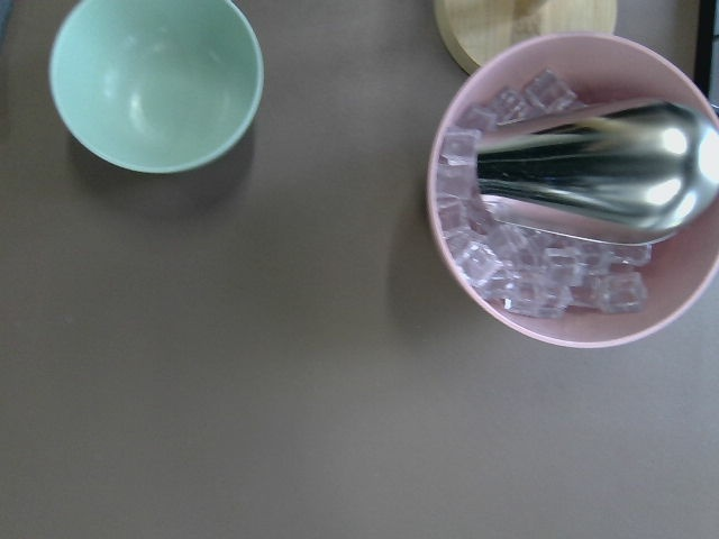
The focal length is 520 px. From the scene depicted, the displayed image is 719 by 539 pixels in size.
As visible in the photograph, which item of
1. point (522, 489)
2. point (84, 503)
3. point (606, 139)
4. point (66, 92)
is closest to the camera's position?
point (606, 139)

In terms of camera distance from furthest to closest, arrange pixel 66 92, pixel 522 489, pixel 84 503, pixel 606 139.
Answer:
pixel 522 489, pixel 84 503, pixel 66 92, pixel 606 139

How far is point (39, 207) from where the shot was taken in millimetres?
379

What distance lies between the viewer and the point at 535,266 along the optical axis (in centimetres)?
35.8

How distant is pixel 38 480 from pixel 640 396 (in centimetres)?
45.8

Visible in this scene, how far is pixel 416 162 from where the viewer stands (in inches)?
16.02

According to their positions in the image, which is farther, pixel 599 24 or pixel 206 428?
pixel 599 24

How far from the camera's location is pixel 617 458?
410mm

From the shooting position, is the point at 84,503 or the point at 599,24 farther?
the point at 599,24

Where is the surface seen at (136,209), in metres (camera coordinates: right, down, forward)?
(-0.166, -0.043, 0.385)

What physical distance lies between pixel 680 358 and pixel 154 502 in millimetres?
421

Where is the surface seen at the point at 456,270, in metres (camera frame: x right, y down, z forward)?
(0.057, 0.001, 0.312)

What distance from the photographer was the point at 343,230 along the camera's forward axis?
399mm

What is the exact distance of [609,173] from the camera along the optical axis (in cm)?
30.4

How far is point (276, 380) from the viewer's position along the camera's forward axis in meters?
0.388

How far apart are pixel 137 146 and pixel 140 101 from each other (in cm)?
3.6

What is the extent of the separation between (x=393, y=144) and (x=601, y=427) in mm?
277

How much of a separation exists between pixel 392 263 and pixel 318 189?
0.081 metres

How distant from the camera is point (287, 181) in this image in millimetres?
397

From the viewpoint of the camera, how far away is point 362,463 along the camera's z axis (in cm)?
39.1

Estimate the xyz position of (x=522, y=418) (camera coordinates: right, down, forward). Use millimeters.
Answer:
(126, 117, 404)

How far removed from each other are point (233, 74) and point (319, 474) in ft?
0.986
